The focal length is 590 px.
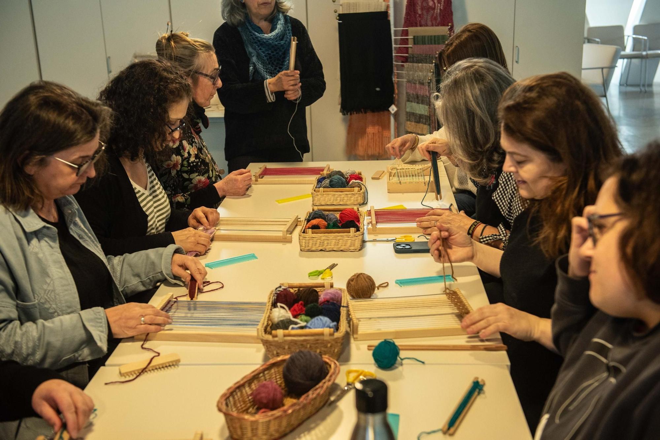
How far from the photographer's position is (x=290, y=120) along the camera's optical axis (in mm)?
3592

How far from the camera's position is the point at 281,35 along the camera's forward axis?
353cm

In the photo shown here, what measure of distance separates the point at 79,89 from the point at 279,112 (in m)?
2.32

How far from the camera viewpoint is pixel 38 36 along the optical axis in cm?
485

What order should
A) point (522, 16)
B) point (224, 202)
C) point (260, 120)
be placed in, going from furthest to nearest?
1. point (522, 16)
2. point (260, 120)
3. point (224, 202)

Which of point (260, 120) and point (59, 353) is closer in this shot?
point (59, 353)

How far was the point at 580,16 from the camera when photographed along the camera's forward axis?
470cm

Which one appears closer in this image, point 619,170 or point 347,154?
point 619,170

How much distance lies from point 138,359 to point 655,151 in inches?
46.7

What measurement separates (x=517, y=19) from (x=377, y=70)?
1.17 meters

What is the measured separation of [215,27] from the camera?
4867mm

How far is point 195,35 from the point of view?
193 inches

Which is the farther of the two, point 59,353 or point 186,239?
point 186,239

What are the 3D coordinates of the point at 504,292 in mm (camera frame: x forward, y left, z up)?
(1825, -537, -223)

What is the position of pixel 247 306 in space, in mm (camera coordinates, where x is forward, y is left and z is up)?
(1662, 230, -242)

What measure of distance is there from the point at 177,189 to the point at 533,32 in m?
3.33

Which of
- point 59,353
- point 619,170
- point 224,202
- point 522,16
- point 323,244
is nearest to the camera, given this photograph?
point 619,170

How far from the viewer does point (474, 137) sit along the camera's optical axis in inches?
83.4

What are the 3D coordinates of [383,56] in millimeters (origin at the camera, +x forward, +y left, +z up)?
(4758, -434, 1313)

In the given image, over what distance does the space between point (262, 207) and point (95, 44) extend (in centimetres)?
304

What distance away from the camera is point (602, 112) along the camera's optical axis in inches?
57.3

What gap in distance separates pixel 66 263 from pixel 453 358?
107 cm

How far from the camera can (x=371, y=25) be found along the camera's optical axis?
4.69m
